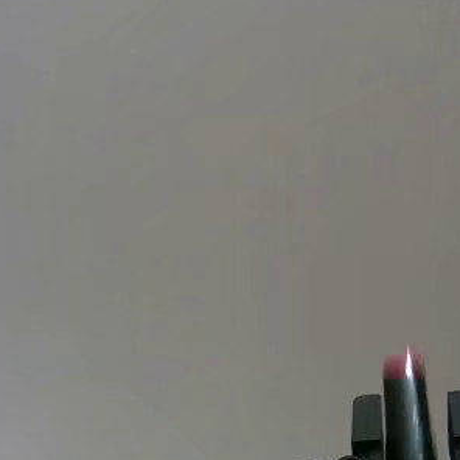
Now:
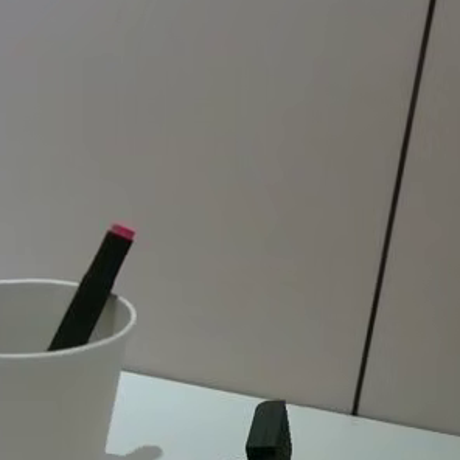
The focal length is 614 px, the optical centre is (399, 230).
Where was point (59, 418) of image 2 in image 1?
out of view
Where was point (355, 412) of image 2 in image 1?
out of view
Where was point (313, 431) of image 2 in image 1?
out of view
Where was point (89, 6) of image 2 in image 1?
out of view
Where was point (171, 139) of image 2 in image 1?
out of view
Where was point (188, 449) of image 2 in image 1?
out of view
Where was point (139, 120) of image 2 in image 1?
out of view
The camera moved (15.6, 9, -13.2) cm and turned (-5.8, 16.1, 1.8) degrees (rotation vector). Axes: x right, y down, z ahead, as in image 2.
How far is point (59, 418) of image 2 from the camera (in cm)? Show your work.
Same point in image 1: out of view, so can't triangulate
Estimated depth ≈ 26.8 cm
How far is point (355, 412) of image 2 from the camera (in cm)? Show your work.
Same point in image 1: out of view, so can't triangulate
Estimated depth ≈ 49.0 cm
